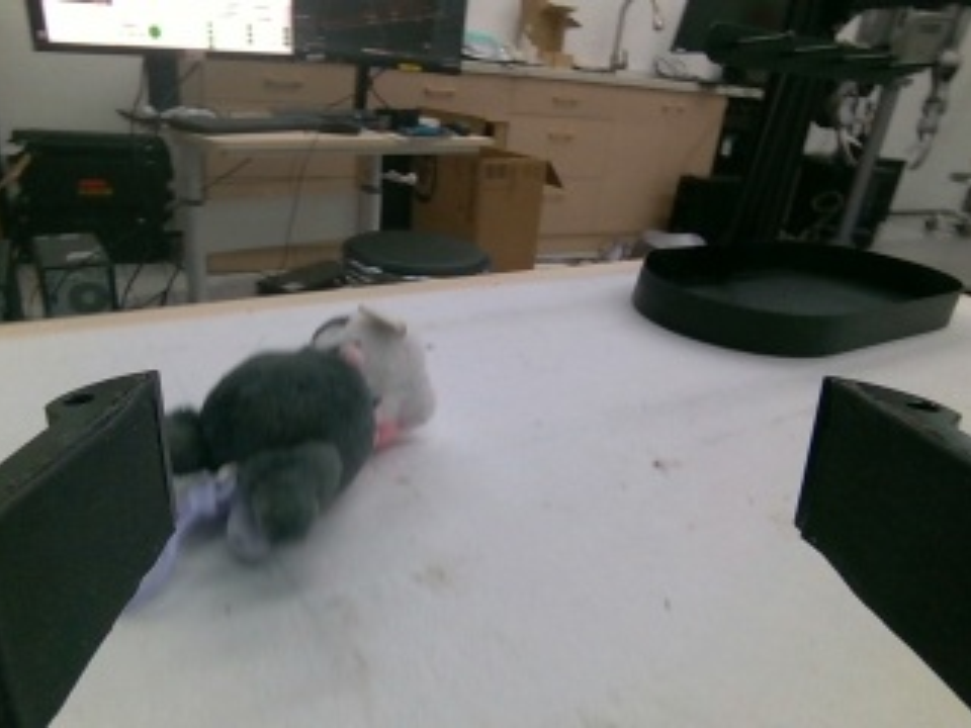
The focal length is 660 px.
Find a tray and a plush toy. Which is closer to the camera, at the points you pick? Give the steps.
Tray: pixel (814, 295), depth ≈ 56.0 cm
Plush toy: pixel (314, 404), depth ≈ 22.4 cm
Comparison: 22.4 < 56.0
Closer to the camera: plush toy
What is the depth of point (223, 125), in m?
1.447
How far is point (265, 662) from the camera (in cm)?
18.4
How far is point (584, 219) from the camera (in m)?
3.145
